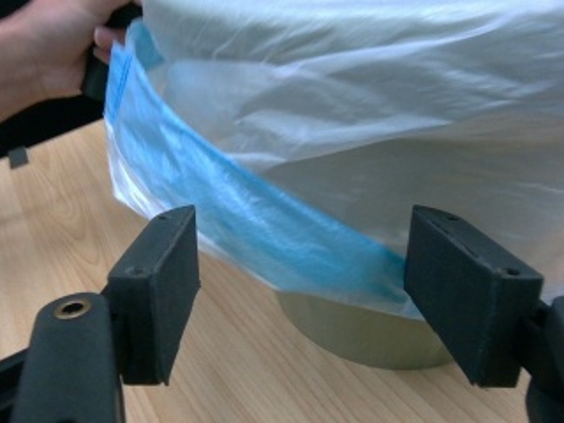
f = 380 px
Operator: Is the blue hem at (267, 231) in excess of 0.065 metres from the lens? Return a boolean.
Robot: True
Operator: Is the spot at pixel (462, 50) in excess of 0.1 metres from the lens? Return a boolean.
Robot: False
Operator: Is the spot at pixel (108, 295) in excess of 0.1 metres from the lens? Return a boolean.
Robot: False
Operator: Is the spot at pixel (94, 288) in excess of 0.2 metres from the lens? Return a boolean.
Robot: True
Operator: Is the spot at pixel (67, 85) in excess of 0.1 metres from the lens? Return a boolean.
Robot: True
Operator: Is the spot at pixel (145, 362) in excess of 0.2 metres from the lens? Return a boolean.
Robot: False
